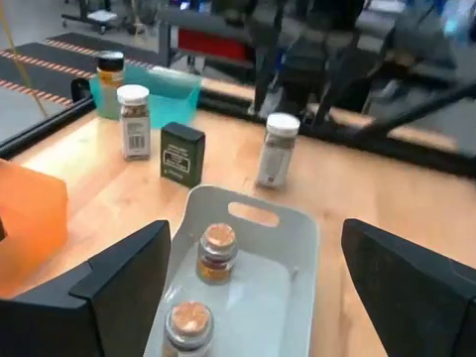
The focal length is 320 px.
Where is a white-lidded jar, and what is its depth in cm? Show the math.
Position in the image: (283, 123)
Edge pixels: (271, 186), (285, 113)
Size in pixels = sqrt((285 - 271)**2 + (186 - 113)**2) = 74 px
True size ~ 10.8 cm
Distance from the camera = focal length * true size / size in pixels = 320 * 10.8 / 74 = 46.7 cm
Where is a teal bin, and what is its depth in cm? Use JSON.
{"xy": [173, 85], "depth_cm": 66.0}
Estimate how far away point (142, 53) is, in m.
3.398
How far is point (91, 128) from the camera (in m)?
0.573
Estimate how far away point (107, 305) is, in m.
0.066
